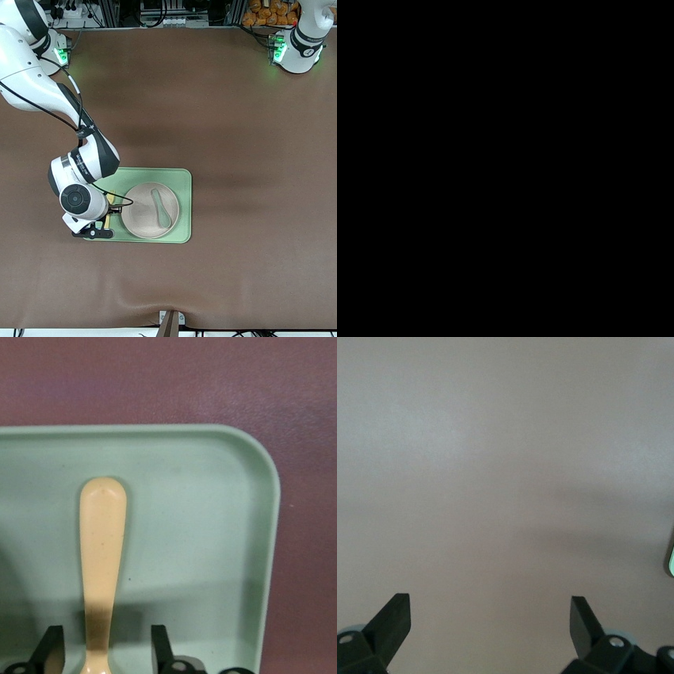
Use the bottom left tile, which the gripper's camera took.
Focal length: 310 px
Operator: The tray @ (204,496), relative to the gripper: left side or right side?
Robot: right
